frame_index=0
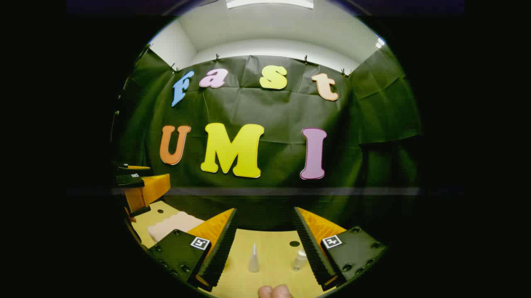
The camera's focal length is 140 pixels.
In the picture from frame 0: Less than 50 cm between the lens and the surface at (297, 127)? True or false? false
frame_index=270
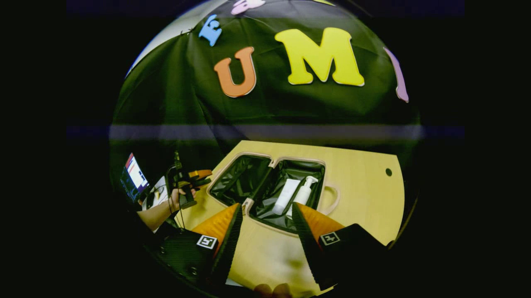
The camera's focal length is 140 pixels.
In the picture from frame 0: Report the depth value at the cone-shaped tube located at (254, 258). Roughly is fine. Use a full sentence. The depth of the cone-shaped tube located at (254, 258) is 34 cm.
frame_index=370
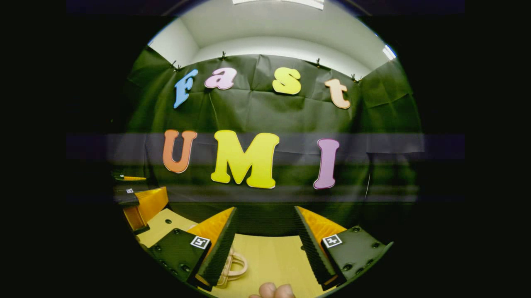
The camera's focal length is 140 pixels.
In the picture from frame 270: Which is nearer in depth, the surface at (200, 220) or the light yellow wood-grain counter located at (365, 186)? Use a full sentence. Of the light yellow wood-grain counter located at (365, 186) and the surface at (200, 220), the one nearer the lens is the light yellow wood-grain counter located at (365, 186).
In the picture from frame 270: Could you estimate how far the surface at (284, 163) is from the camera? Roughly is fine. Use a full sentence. The distance from the camera to the surface at (284, 163) is 64 cm.
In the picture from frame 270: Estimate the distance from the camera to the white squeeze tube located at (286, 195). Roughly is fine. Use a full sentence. The scene depth at the white squeeze tube located at (286, 195) is 49 cm.
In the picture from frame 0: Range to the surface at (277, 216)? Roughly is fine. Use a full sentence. The distance between the lens and the surface at (277, 216) is 77 cm.
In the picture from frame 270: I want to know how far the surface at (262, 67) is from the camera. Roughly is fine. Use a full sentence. Measured from the camera, the surface at (262, 67) is 57 cm away.
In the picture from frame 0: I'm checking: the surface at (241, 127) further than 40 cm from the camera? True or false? true
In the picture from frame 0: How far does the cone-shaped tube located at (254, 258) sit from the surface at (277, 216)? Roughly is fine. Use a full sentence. The straight-line distance between the surface at (277, 216) and the cone-shaped tube located at (254, 258) is 44 cm.
